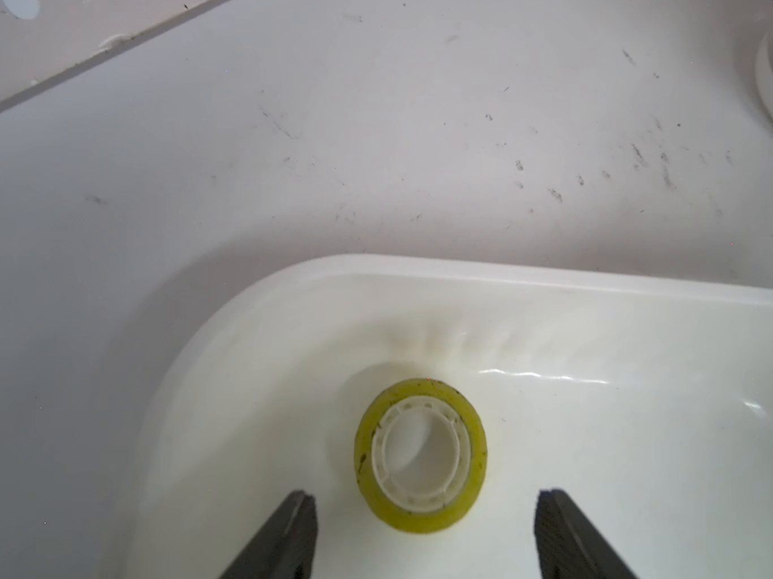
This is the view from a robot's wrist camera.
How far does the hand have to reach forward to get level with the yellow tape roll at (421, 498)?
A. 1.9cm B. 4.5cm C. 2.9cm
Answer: C. 2.9cm
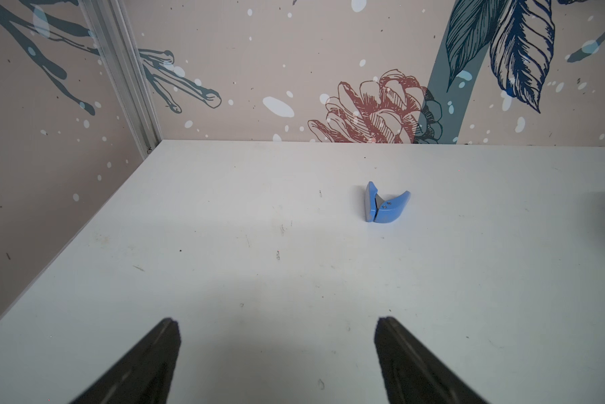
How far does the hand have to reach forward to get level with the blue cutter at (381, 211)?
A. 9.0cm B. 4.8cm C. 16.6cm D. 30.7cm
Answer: C. 16.6cm
